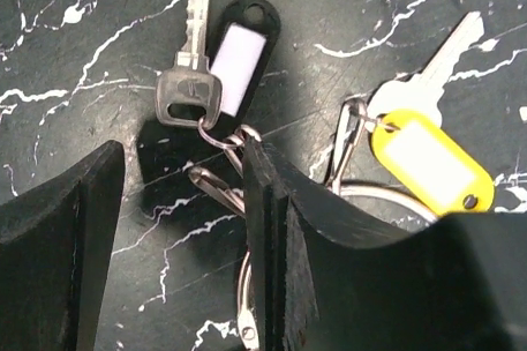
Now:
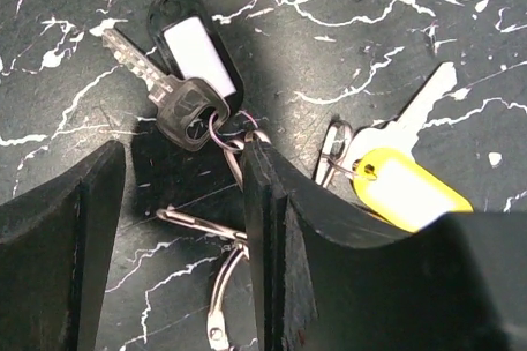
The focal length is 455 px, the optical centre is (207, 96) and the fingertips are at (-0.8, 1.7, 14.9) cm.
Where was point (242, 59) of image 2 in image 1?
[260, 13]
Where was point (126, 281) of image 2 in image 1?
[145, 238]
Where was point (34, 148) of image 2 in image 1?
[55, 103]
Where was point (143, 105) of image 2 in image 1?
[162, 59]
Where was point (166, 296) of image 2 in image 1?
[185, 254]
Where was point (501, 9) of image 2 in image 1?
out of view
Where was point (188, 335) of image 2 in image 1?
[207, 294]
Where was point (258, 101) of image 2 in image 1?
[278, 54]
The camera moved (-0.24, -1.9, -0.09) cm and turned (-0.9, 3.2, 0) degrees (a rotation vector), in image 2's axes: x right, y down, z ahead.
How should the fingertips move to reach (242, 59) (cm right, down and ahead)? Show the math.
Match in image 1: (260, 13)
Lens distortion: small
Corrected for the turn = (260, 13) rotated by (0.9, -3.2, 0) degrees = (235, 6)
Parallax in y = 6 − 59 = -53 px
Pixels from centre = 6 − 96 = -90 px
Depth = (focal length × move down − pixels from centre × move ahead) / parallax = (455 × (-1.9) − (-90) × (-0.09)) / (-53) = (-864.5 − 8.1) / (-53) = -872.6 / (-53) = 16.5 cm
Right of the camera = (x − centre x) × depth / focal length = (242 − 207) × 16.5 / 455 = 1.3 cm
Down from the camera = (y − centre y) × depth / focal length = (59 − 96) × 16.5 / 455 = -1.3 cm
From the fingertips = (right, down, depth) − fingertips = (1.3, -1.3, 16.5) − (-0.8, 1.7, 14.9) = (2.1, -3.0, 1.6) cm
Between the fingers? no
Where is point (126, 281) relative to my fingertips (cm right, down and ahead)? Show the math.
Match in image 1: (145, 238)
Lens distortion: small
Corrected for the turn = (145, 238) rotated by (0.9, -3.2, 0) degrees = (119, 231)
Parallax in y = 231 − 281 = -50 px
Pixels from centre = 231 − 96 = 135 px
Depth = (focal length × move down − pixels from centre × move ahead) / parallax = (455 × (-1.9) − 135 × (-0.09)) / (-50) = (-864.5 − (-12.15)) / (-50) = -852.35 / (-50) = 17.0 cm
Right of the camera = (x − centre x) × depth / focal length = (126 − 207) × 17.0 / 455 = -3.0 cm
Down from the camera = (y − centre y) × depth / focal length = (281 − 96) × 17.0 / 455 = 6.9 cm
From the fingertips = (right, down, depth) − fingertips = (-3.0, 6.9, 17.0) − (-0.8, 1.7, 14.9) = (-2.2, 5.2, 2.1) cm
Between the fingers? no
